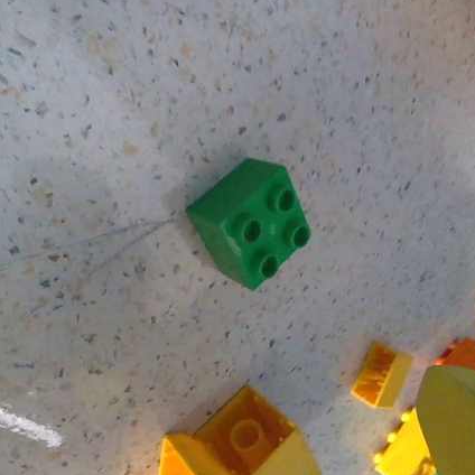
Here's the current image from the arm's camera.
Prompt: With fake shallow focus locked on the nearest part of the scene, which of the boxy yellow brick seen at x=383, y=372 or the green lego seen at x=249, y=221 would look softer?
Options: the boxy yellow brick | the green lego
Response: the boxy yellow brick

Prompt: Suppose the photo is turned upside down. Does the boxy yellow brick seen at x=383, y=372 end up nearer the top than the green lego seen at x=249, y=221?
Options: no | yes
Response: yes

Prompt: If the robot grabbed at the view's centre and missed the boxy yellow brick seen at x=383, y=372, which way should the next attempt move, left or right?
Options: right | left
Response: right

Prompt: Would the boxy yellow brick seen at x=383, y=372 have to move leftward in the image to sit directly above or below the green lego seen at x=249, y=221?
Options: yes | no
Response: yes

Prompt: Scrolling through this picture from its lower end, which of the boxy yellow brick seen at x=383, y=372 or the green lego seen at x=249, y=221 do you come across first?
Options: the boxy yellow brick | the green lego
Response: the boxy yellow brick

